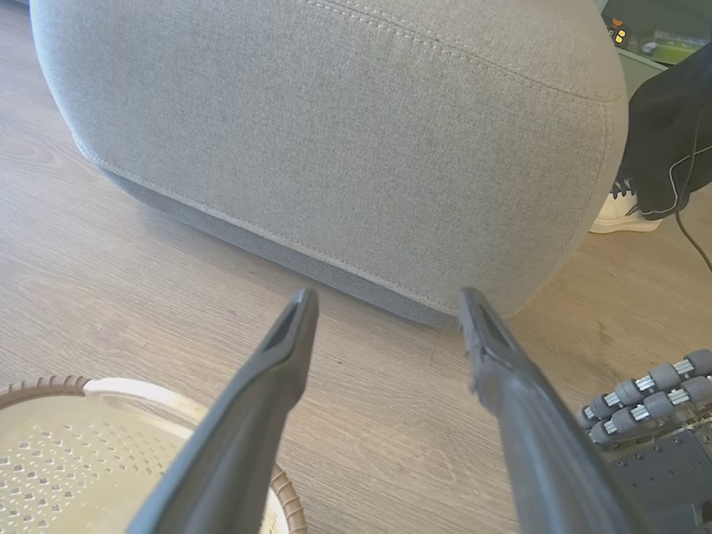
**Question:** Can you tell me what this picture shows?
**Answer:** Two gripper fingers reach over a wooden-looking floor towards a grey upholstered piece of furniture, with a basket at the lower left and someone's foot in a white shoe at the right.

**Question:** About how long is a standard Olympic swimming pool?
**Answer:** An Olympic swimming pool is 50 metres long.

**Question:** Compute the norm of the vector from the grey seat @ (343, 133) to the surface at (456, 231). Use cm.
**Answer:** 11.8 cm

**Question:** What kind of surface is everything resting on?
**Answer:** A light wood-look floor

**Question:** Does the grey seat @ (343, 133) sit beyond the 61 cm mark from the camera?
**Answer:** No

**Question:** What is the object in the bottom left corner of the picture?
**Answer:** A cream-coloured basket with holes

